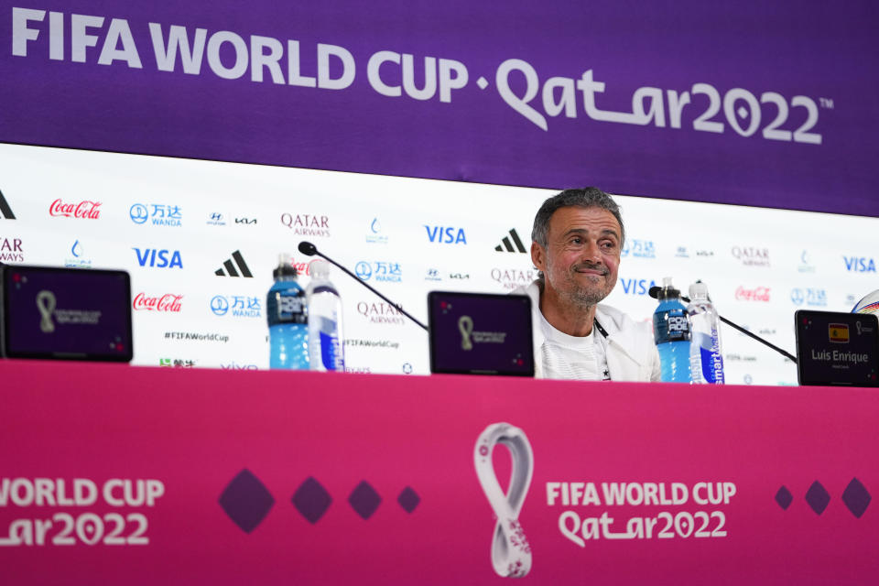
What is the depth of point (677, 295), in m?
5.195
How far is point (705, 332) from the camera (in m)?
4.621
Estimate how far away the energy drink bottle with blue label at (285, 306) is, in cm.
372.9
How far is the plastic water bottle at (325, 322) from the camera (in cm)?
381.1
